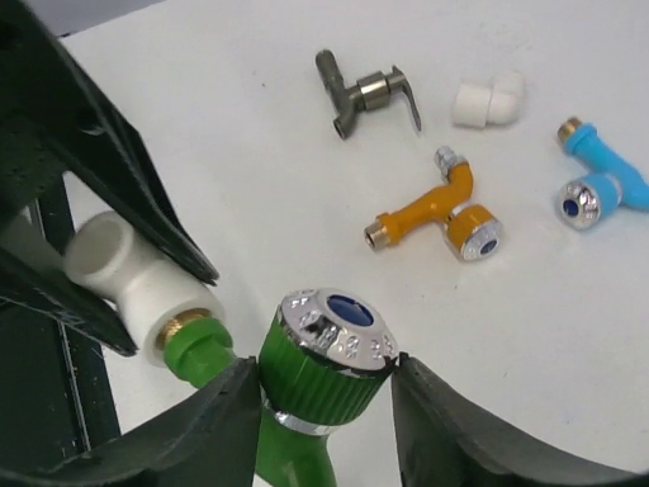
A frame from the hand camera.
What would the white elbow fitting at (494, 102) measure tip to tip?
Roughly 6.0 centimetres.
